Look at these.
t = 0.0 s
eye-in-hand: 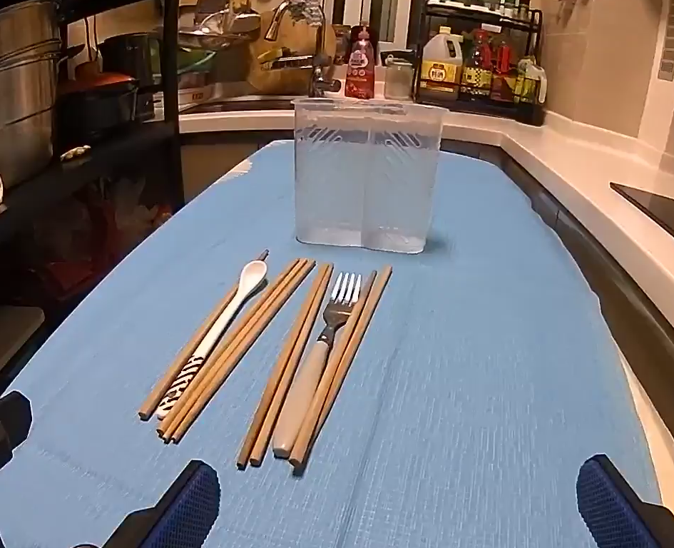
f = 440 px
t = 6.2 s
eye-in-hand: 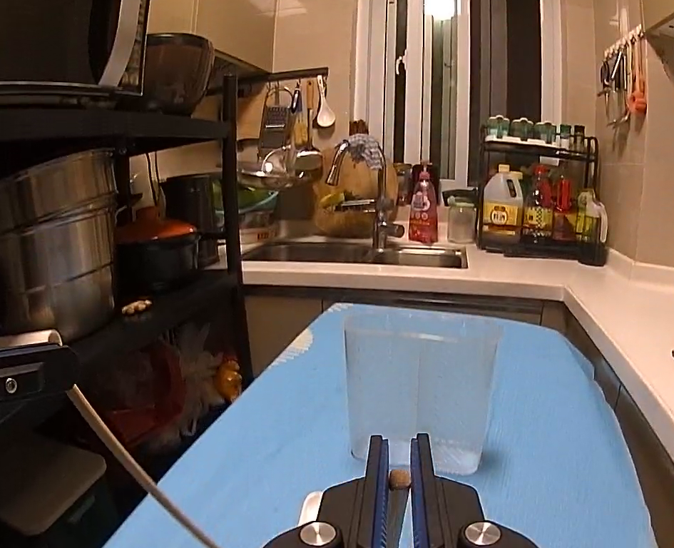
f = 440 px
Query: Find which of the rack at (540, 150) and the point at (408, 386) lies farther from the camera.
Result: The rack at (540, 150)
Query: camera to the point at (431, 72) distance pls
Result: 153 cm
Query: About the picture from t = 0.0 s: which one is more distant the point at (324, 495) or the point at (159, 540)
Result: The point at (324, 495)
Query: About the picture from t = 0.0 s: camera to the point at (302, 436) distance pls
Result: 23 cm
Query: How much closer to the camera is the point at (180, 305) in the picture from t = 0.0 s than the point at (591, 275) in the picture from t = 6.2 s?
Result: 67 cm
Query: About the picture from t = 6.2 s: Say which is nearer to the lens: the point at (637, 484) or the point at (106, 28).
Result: The point at (637, 484)
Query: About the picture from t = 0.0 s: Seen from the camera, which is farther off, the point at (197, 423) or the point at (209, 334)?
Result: The point at (209, 334)
